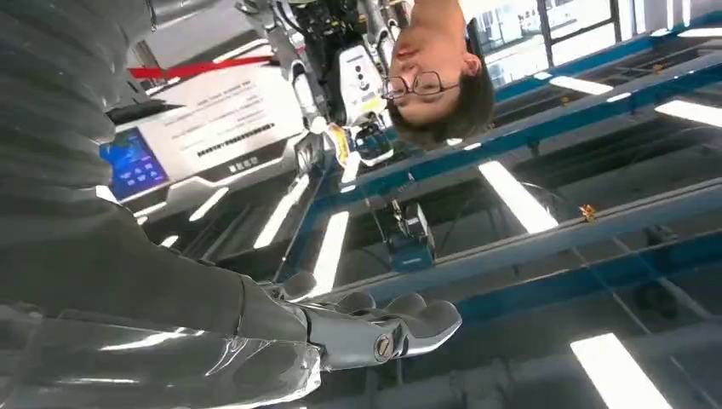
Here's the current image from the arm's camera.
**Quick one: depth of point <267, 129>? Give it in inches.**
Roughly 271.8 in.

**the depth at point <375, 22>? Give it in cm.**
Approximately 194.8 cm.

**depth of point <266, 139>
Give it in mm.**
Close to 6987 mm.

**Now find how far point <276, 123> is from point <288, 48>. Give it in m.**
approx 5.314 m

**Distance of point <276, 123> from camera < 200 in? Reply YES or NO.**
NO

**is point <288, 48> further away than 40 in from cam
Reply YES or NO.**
YES

